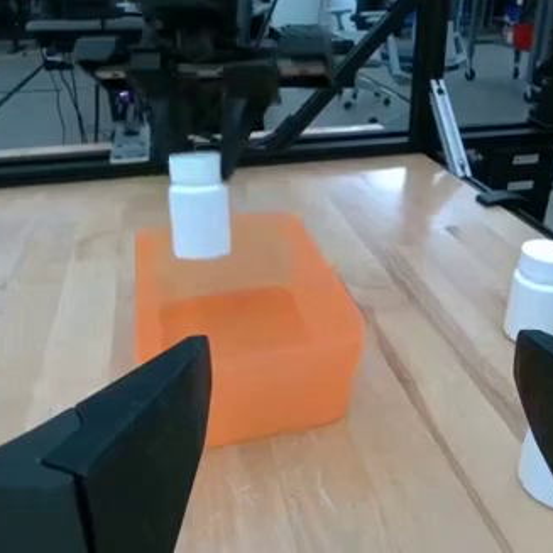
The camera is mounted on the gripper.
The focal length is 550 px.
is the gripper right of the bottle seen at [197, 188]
Yes.

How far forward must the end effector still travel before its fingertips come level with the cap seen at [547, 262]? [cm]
21cm.

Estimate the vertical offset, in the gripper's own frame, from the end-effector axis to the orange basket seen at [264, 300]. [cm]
13cm down.

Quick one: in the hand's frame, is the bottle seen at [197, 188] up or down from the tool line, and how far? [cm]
3cm down.

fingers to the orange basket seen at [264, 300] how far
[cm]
34cm.

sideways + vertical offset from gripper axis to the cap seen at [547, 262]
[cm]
13cm right, then 6cm down.

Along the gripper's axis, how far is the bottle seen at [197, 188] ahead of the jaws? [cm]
26cm.

